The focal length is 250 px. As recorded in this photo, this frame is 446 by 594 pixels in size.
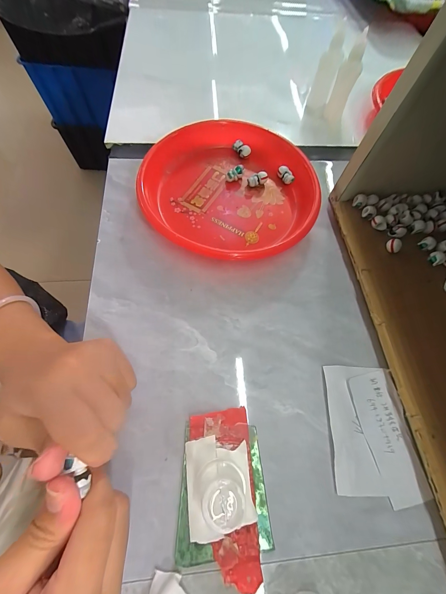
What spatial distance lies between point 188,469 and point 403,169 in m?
0.350

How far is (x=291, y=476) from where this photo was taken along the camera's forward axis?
195 mm

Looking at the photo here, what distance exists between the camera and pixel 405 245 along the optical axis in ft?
0.891

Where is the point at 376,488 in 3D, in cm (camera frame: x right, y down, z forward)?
(11.9, 14.8, 19.4)

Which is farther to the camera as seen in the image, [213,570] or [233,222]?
[233,222]

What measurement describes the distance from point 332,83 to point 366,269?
29.5 centimetres

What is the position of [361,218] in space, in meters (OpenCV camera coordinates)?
(0.157, -0.089, 0.284)

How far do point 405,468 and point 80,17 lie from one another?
1274 millimetres

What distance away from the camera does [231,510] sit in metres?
0.153

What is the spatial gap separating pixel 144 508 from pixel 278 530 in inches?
3.90

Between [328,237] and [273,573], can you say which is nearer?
[273,573]

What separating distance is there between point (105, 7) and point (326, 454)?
1.195 metres

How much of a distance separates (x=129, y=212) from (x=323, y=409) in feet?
0.926

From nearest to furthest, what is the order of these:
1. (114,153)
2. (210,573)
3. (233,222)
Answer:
(210,573), (233,222), (114,153)

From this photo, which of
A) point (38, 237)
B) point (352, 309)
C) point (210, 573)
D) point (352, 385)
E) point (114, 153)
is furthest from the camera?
point (38, 237)

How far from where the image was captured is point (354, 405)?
217 millimetres

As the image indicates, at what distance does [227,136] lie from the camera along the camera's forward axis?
319 millimetres

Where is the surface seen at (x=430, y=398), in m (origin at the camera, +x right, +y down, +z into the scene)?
(0.179, 0.088, 0.217)

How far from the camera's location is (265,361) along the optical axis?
0.228 metres

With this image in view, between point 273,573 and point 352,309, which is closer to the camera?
point 273,573

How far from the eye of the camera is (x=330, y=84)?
36.2 cm

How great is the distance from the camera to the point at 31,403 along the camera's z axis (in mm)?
141

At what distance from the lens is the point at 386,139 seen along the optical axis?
229mm
